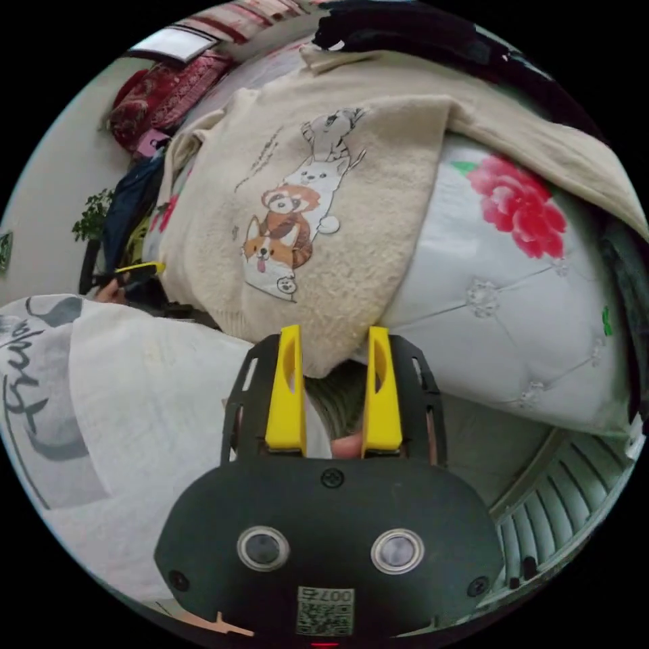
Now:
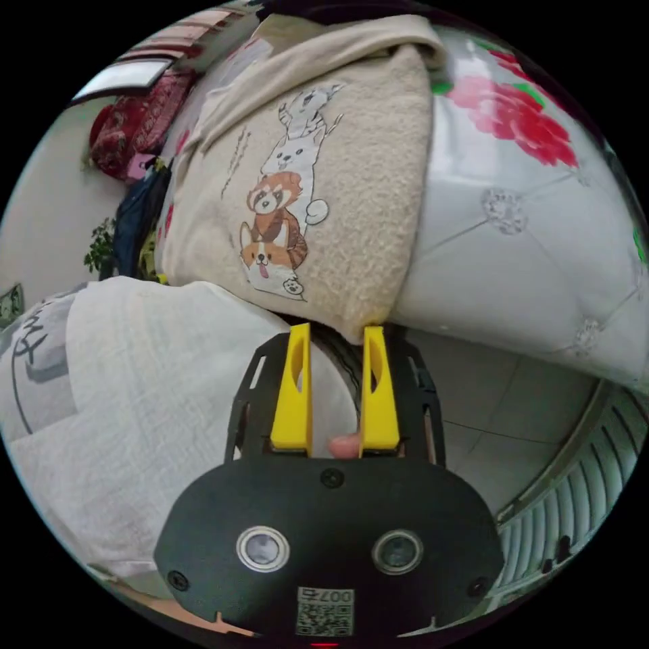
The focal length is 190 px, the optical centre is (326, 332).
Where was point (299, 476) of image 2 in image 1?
on the gripper
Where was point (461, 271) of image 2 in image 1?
[456, 328]
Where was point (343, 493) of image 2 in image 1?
on the gripper
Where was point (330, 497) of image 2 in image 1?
on the gripper
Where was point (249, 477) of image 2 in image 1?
on the gripper
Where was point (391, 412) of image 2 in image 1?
on the gripper
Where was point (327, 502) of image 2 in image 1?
on the gripper
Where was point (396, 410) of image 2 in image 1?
on the gripper
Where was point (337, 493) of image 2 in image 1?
on the gripper
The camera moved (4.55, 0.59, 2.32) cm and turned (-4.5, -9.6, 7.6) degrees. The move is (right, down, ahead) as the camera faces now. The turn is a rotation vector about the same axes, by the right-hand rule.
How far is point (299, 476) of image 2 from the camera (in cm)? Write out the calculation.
Same point in image 1: it moves with the camera, so can't triangulate
Depth by eye ≈ 4.5 cm
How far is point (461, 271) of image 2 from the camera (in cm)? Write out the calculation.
Same point in image 1: (456, 328)
Lens distortion: too large to triangulate
Depth by eye ≈ 8.4 cm
